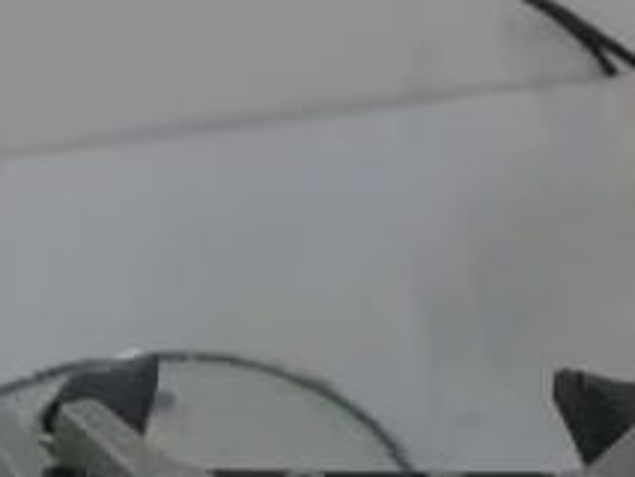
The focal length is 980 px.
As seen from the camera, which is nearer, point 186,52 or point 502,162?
point 502,162

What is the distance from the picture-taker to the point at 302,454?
43.3cm

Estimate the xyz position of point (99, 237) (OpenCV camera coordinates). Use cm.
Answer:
(-13.3, -0.2, 59.9)

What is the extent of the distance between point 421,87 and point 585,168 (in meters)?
0.147

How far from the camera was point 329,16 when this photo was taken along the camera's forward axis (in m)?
0.661

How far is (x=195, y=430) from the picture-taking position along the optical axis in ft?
1.487

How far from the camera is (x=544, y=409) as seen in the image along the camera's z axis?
0.438 m

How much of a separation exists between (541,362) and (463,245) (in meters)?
0.102

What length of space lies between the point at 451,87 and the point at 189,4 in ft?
0.634

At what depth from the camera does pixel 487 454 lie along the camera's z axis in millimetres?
421

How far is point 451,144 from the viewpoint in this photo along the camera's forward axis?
25.17 inches

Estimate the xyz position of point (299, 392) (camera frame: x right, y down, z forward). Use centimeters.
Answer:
(-0.9, 7.0, 46.6)

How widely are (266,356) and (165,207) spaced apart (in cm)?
16.7

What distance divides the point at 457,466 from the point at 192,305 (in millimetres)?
180

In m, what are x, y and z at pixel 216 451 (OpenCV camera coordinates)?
(-0.045, 0.093, 0.442)

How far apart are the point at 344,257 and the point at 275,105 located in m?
0.185

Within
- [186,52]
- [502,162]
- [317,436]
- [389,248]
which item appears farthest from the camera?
[186,52]

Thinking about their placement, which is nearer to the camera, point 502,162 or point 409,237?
point 409,237

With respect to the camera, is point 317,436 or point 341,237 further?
point 341,237

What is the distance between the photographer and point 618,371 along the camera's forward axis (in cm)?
44.9

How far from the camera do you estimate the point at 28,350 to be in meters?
0.519

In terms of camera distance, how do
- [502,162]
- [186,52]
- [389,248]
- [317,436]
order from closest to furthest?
1. [317,436]
2. [389,248]
3. [502,162]
4. [186,52]

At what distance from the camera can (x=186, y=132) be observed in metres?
0.704
